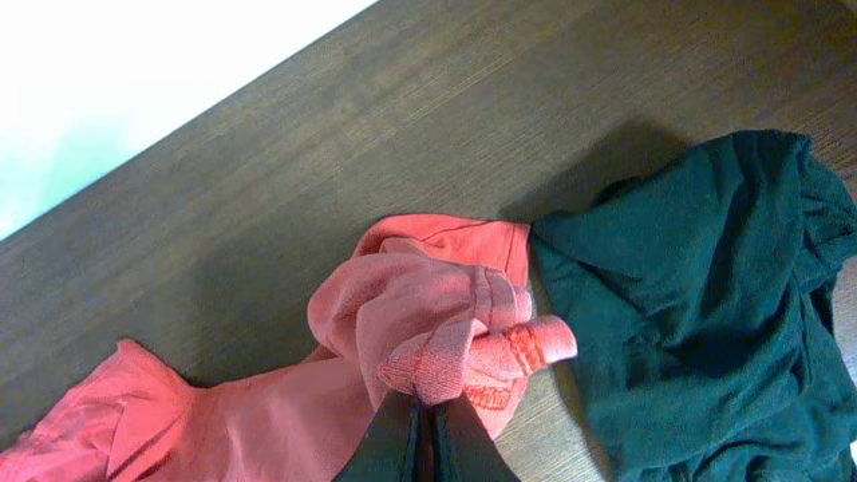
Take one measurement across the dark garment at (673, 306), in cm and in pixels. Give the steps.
Physical size ≈ 22.1 cm
Edge pixels: (552, 306), (830, 306)
Size in the image = 830 - 552 = 278 px
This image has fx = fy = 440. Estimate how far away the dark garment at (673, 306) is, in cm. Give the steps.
Depth = focal length * physical size / size in the image = 440 * 22.1 / 278 = 35.0 cm
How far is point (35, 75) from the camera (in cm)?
35.1
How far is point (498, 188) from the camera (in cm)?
42.7
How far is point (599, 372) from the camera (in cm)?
34.8
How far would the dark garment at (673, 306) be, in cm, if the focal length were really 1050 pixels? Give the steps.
Depth = focal length * physical size / size in the image = 1050 * 22.1 / 278 = 83.5 cm
